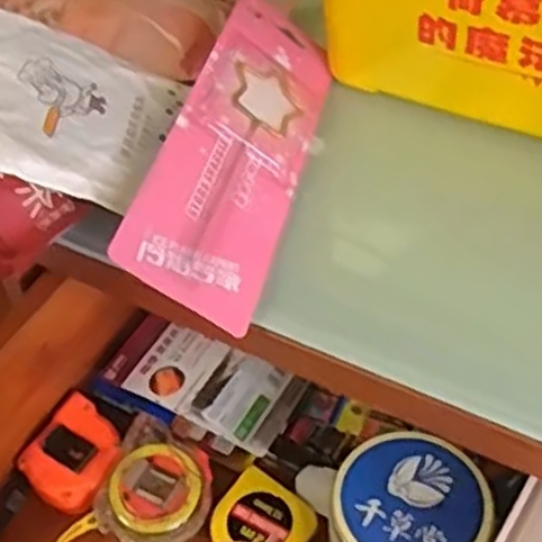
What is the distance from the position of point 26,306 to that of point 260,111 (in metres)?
0.188

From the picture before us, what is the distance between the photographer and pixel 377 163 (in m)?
0.623

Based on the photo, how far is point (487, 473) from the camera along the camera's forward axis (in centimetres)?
45.8

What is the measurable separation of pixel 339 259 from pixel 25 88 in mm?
293

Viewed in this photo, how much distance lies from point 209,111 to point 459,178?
0.236 meters

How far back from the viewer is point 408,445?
469 millimetres

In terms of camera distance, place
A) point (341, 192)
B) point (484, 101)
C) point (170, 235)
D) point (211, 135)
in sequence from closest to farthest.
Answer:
point (170, 235) < point (211, 135) < point (484, 101) < point (341, 192)

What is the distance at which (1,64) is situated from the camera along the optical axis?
18.54 inches

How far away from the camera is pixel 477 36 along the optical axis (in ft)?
1.573

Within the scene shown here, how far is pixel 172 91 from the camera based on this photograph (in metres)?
0.513

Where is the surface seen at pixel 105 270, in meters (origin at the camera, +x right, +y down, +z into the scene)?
(-0.110, 0.000, 0.572)

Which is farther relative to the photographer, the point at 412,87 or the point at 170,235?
the point at 412,87

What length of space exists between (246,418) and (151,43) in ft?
0.821

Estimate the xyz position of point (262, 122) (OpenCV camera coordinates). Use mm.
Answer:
(-5, -88, 509)

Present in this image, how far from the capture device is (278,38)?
0.559 meters

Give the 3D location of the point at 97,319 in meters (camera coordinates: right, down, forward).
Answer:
(-0.119, 0.033, 0.588)

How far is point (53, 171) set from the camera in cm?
43.3

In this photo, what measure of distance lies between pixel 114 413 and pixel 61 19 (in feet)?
0.890

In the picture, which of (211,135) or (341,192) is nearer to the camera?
(211,135)

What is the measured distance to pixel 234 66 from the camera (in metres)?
0.513

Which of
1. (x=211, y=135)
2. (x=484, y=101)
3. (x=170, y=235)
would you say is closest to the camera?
(x=170, y=235)

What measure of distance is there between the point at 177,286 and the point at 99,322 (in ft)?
0.605
